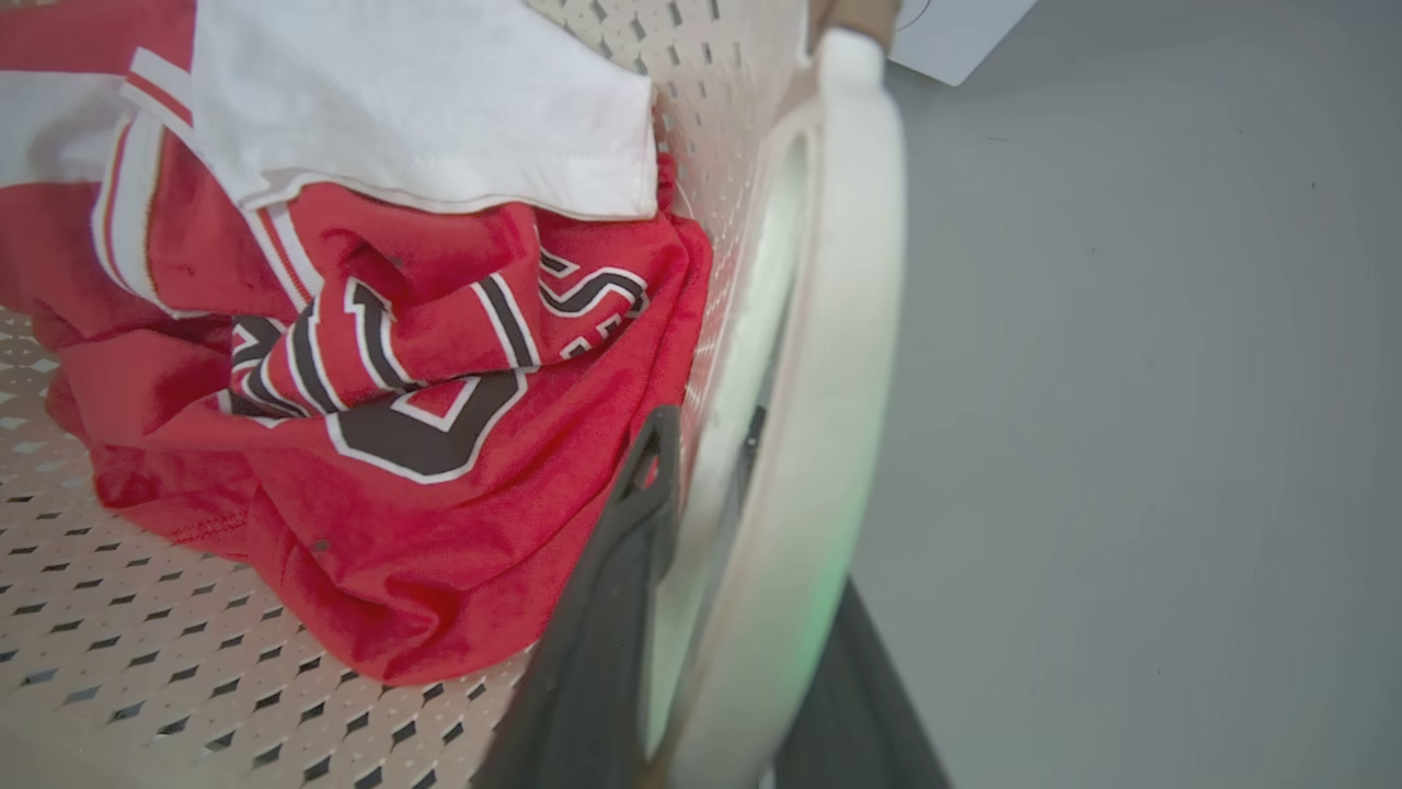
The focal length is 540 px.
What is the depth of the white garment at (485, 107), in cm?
15.8
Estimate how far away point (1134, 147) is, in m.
0.439
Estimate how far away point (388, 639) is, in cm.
15.9
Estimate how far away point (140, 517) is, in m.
0.182
